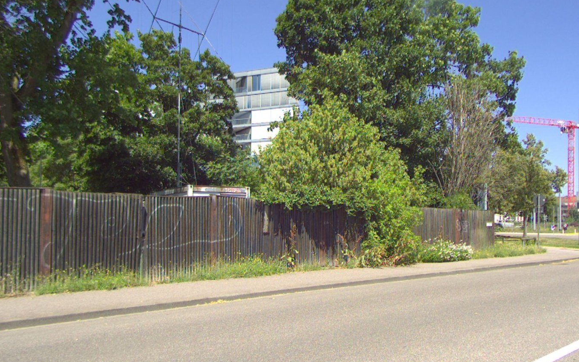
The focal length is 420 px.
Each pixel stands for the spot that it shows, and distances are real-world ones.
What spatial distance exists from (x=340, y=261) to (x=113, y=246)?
22.9ft

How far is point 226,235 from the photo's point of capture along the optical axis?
11.2 meters

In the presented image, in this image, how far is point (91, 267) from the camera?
351 inches

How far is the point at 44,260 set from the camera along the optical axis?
8325mm

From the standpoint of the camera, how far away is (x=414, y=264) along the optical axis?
1393 cm

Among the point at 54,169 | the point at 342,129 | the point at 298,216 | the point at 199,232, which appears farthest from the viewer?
the point at 54,169

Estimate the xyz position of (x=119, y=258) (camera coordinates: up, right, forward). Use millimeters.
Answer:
(-1688, -3892, 9305)

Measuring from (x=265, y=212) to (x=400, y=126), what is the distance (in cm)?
1138

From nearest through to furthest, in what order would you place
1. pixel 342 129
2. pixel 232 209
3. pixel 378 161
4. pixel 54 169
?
pixel 232 209
pixel 342 129
pixel 378 161
pixel 54 169

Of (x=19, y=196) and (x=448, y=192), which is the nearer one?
(x=19, y=196)

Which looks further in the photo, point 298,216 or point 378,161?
point 378,161

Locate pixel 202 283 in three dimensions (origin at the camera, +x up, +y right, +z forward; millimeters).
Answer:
(-2193, -1952, 9176)

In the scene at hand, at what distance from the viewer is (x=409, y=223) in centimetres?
1491

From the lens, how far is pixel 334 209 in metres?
14.0

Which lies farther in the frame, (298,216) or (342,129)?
(342,129)

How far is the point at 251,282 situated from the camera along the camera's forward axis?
9398 millimetres

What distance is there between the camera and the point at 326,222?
45.0 ft

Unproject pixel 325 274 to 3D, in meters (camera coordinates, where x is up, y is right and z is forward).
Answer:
(-2.35, 0.93, 11.00)

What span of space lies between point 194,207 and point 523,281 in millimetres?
8548

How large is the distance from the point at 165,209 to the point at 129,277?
1.79 metres

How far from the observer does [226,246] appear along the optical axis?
36.7 ft

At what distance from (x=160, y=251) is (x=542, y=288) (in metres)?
8.82

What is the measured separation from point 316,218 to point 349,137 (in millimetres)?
6785
